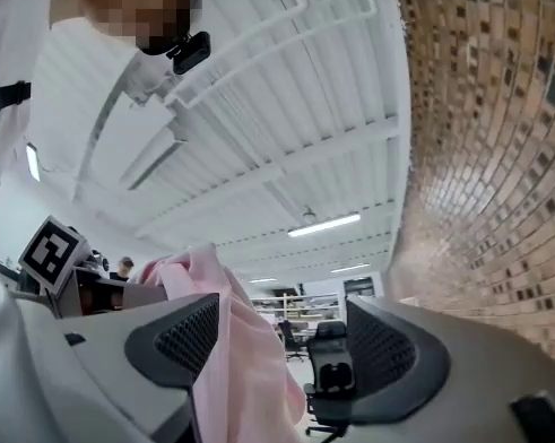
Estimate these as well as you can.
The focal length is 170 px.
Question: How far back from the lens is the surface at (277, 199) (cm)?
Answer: 286.0

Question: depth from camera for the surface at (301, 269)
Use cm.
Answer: 607.9

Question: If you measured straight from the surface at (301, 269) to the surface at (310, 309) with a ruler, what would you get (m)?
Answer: 1.409

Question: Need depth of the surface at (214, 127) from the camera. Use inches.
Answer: 66.3

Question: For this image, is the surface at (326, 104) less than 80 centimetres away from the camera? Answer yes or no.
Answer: no

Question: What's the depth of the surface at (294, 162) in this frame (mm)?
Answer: 1939

